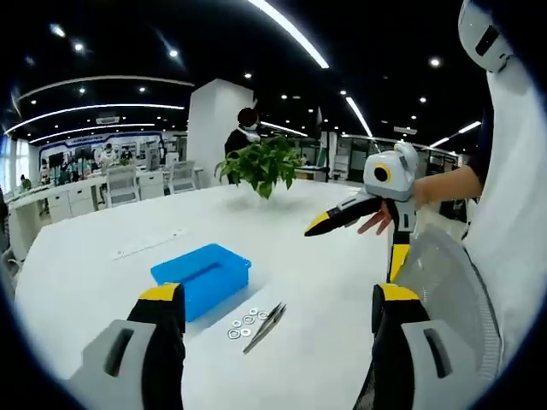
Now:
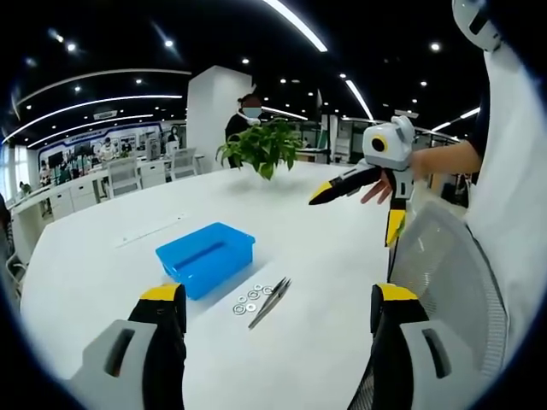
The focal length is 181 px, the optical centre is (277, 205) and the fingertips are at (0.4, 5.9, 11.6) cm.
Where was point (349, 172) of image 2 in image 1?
[347, 202]
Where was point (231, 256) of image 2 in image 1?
[226, 278]
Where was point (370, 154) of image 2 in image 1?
[372, 183]
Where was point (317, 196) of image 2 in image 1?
[314, 226]
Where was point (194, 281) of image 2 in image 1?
[190, 301]
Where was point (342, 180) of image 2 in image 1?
[340, 211]
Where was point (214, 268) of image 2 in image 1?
[209, 291]
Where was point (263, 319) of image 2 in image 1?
[259, 344]
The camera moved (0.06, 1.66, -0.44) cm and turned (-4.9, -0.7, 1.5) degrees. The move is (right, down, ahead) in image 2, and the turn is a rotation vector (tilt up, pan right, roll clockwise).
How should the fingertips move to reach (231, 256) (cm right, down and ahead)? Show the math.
In image 1: (226, 278)
Lens distortion: small
With the camera's turn undone = (226, 278) rotated by (4.9, 0.7, -1.5) degrees = (232, 262)
Parallax in y = 262 − 256 = 6 px, too small to triangulate
Estimated depth ≈ 29.8 cm
Right of the camera ≈ -8.0 cm
Down from the camera ≈ 8.8 cm
Offset = (right, down, depth) − fingertips = (-8.0, 8.8, 29.8) − (0.4, 5.9, 11.6) = (-8.4, 2.9, 18.2) cm
If I closed now, would that point be between the fingertips? no
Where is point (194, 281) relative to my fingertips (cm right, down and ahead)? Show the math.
In image 1: (190, 301)
Lens distortion: too large to triangulate
Estimated depth ≈ 23.4 cm
Right of the camera ≈ -12.5 cm
Down from the camera ≈ 11.4 cm
Offset = (right, down, depth) − fingertips = (-12.5, 11.4, 23.4) − (0.4, 5.9, 11.6) = (-12.9, 5.5, 11.8) cm
If I closed now, would that point be between the fingertips? no
